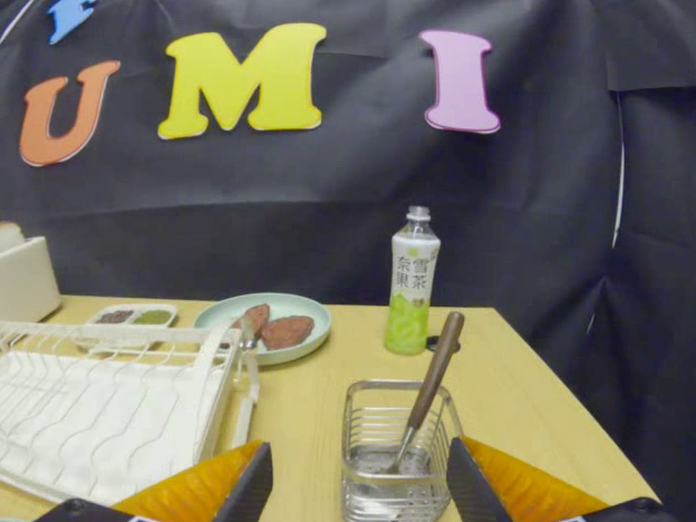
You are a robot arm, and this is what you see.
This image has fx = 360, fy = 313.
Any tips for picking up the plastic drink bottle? Grip it gently around the middle and keep it upright, since it has no cap on and could spill.
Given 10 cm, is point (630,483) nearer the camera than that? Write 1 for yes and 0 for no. 0
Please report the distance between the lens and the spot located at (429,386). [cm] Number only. 21.0
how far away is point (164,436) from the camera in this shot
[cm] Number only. 25.8
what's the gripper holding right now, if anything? Nothing, it's empty
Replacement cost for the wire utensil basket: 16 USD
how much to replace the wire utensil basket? 16 USD
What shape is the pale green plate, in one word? Round
